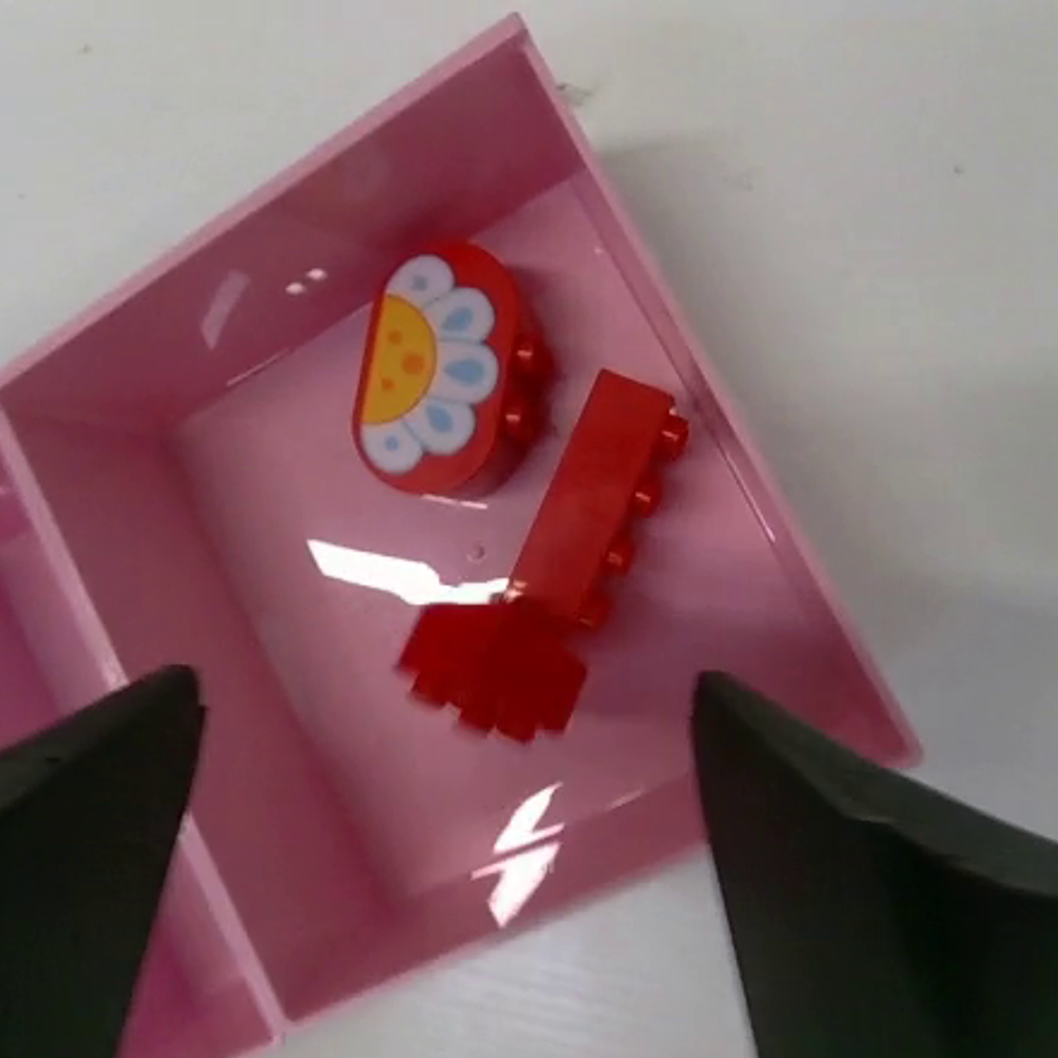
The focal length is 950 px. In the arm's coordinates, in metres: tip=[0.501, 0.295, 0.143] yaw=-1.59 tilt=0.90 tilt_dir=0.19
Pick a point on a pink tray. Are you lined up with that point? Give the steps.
Pink tray: at (152, 493)
Spot straight below the gripper: (542, 651)
Gap right in the image: about -0.113 m
Gap up in the image: about 0.041 m
Image right, in the arm's axes = (cos(yaw), sin(yaw)) = (cos(-1.59), sin(-1.59)) = (-0.019, -1.000)
Image up, in the arm's axes = (-sin(yaw), cos(yaw)) = (1.000, -0.019)
Move = gap right * image right + gap up * image up = -0.113 * (-0.019, -1.000) + 0.041 * (1.000, -0.019) = (0.043, 0.112) m
New position = tip + move = (0.501, 0.295) + (0.043, 0.112) = (0.544, 0.407) m
Distance to move = sqrt(0.043^2 + 0.112^2) = 0.120 m
Lined up (within 0.02 m)? 0.120 >= 0.02, so no
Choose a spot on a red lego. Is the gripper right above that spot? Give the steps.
Red lego: at (454, 361)
Spot straight below the gripper: (542, 651)
Gap right in the image: about -0.021 m
Gap up in the image: about 0.070 m
Image right, in the arm's axes = (cos(yaw), sin(yaw)) = (cos(-1.59), sin(-1.59)) = (-0.019, -1.000)
Image up, in the arm's axes = (-sin(yaw), cos(yaw)) = (1.000, -0.019)
Move = gap right * image right + gap up * image up = -0.021 * (-0.019, -1.000) + 0.070 * (1.000, -0.019) = (0.070, 0.020) m
New position = tip + move = (0.501, 0.295) + (0.070, 0.020) = (0.571, 0.315) m
Distance to move = sqrt(0.070^2 + 0.020^2) = 0.073 m
Lined up (within 0.02 m)? 0.073 >= 0.02, so no
